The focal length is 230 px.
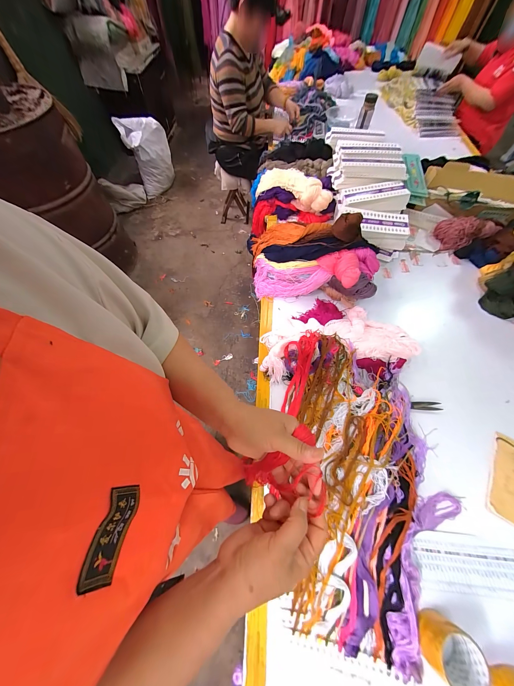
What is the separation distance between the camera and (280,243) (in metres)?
0.807

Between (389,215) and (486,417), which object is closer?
(486,417)

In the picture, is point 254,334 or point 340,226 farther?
point 254,334

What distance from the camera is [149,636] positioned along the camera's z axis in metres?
0.214

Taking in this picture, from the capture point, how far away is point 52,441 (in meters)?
0.146

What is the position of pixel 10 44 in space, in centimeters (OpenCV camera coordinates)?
(-146.1, -177.4, 135.3)

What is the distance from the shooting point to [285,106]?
1.631 m

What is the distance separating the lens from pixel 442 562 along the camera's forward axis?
0.524m

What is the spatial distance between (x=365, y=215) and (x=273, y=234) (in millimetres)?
376

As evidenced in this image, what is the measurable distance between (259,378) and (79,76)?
266.7 cm

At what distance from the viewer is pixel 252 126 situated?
137.1cm

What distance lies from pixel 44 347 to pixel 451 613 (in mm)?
863

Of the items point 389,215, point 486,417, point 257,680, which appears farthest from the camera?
point 389,215

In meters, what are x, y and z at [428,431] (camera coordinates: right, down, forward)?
(0.494, 0.254, 0.655)

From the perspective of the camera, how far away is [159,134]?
1972mm

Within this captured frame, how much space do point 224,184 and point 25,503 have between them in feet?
6.720

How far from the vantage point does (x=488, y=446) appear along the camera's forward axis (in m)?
0.639

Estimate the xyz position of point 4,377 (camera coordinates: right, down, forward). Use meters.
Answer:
(-0.149, 0.020, 0.134)

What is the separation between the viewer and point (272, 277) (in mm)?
851

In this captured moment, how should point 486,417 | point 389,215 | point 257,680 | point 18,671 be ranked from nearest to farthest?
point 18,671 → point 257,680 → point 486,417 → point 389,215

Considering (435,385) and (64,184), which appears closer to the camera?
(435,385)

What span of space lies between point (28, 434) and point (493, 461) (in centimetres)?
95.6

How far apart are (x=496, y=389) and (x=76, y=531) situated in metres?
1.042
